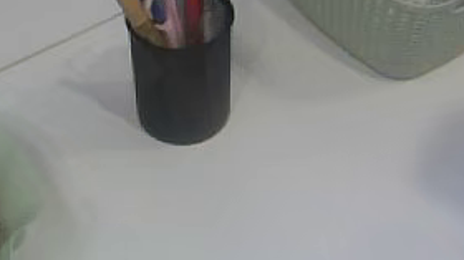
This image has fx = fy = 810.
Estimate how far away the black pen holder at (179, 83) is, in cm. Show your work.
True size ≈ 7.7 cm
Opposite edges: (132, 74), (230, 64)
Size in the image = √((230 − 132)² + (74 − 64)²) = 99 px
Depth = focal length × true size / size in the image = 810 × 7.7 / 99 = 63.0 cm
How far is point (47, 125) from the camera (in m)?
0.697
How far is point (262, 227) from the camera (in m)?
0.628
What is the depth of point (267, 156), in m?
0.670
